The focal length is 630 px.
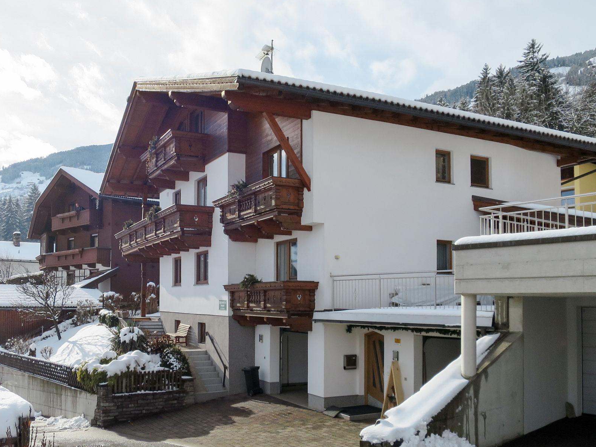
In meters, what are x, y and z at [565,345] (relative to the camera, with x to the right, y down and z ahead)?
(5.76, 2.63, 13.92)

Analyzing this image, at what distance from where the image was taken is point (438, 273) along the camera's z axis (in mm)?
20195

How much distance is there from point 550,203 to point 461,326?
46.2ft

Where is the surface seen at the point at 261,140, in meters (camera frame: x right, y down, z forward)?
(-1.25, -2.85, 21.33)

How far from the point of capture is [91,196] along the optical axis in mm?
40395

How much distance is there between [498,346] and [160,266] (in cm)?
2072

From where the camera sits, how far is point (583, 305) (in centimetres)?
1415

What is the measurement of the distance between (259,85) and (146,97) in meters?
8.50

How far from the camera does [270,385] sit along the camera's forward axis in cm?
2098

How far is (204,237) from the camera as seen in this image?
910 inches

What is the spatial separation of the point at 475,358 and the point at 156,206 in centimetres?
1951

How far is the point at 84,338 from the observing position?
27.7 metres

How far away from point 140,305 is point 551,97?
109 ft

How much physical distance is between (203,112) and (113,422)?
1205 cm

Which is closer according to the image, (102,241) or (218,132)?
(218,132)

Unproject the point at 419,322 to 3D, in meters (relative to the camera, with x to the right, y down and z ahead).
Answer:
(2.76, 2.27, 14.55)

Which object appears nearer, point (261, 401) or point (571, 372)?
point (571, 372)

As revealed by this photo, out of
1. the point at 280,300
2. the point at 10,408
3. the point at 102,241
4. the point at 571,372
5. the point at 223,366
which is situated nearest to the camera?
the point at 10,408

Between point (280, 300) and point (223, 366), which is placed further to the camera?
point (223, 366)

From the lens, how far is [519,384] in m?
12.2

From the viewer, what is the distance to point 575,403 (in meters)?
14.0

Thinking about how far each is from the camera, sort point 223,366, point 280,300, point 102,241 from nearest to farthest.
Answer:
point 280,300
point 223,366
point 102,241

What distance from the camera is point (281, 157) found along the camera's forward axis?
20244 mm
